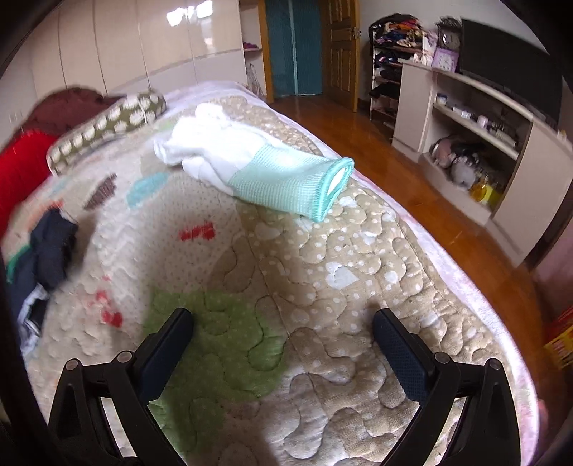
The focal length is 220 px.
Looking through the camera, the wooden floor at x=430, y=201 is about 97.2 cm away.
In this image, the depth of the quilt at x=322, y=287 is roughly 10.6 cm.
Seen from the camera, pixel x=107, y=337 lies at a depth of 8.8 cm.
Pixel x=245, y=134 appears at a camera distance of 14.7 cm.
By my estimate, pixel x=389, y=361 is 7.5 cm from the camera.
